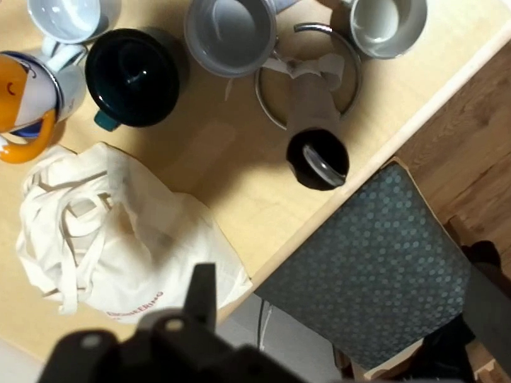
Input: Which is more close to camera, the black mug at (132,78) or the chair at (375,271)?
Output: The nearer one is the black mug.
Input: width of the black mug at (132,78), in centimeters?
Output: Around 10 cm across.
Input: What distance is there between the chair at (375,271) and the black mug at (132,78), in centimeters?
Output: About 70 cm apart.
